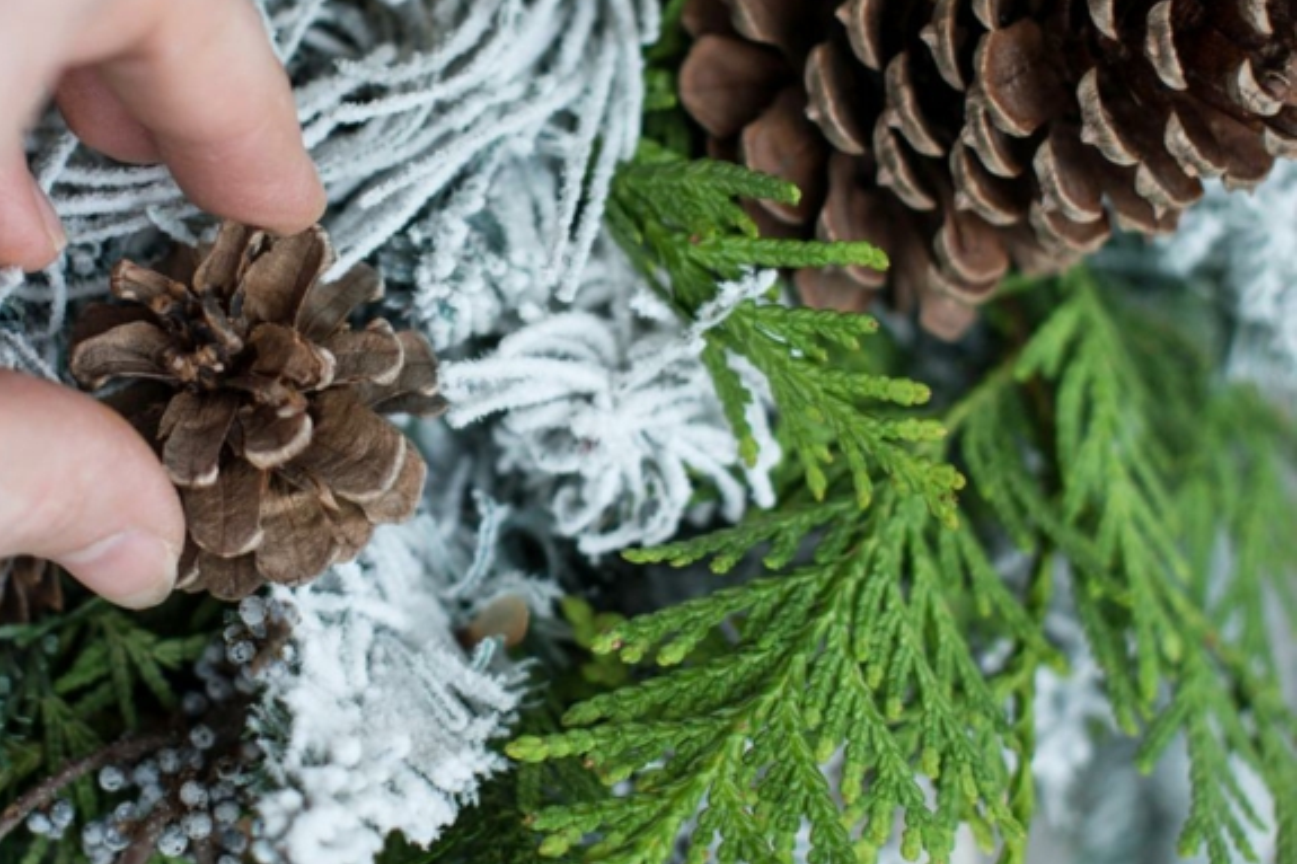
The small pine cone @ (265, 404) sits 257 mm from the camera.
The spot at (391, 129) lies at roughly 278 mm from the camera.
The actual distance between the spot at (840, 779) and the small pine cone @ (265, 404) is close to 84 mm.
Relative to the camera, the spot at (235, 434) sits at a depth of 258 mm.
